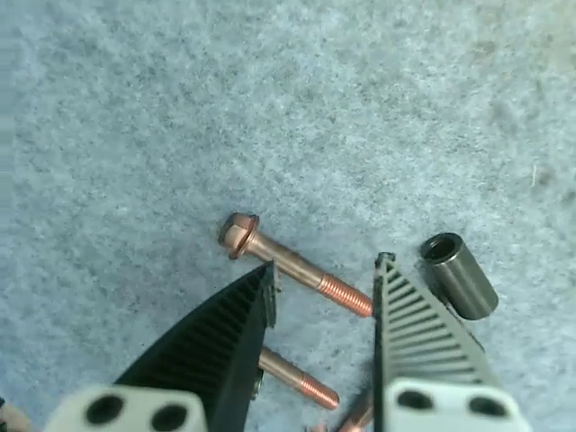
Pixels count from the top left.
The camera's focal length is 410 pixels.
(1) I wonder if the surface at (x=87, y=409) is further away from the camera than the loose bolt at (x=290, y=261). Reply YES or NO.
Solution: NO
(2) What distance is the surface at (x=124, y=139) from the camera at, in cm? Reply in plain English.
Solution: The distance between the lens and the surface at (x=124, y=139) is 16 cm.
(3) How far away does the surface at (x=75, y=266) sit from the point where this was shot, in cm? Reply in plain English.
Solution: The camera is separated from the surface at (x=75, y=266) by 18 cm.
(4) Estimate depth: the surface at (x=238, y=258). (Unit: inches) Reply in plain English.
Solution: The z-distance from the camera to the surface at (x=238, y=258) is 7 in.
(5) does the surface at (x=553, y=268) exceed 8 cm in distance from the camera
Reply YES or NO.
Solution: YES
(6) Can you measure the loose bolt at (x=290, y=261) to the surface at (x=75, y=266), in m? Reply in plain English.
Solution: The surface at (x=75, y=266) lies at a distance from the loose bolt at (x=290, y=261) of about 0.10 m.
